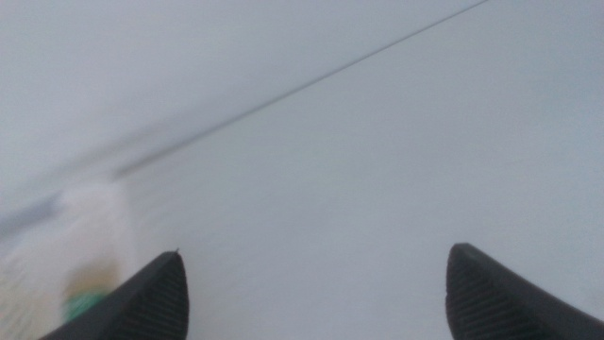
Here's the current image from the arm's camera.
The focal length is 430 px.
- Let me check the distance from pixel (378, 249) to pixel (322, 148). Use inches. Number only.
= 5.4
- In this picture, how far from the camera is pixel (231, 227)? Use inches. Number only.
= 19.2
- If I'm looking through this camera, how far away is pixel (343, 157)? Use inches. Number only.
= 19.7
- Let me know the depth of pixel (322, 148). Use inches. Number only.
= 20.1
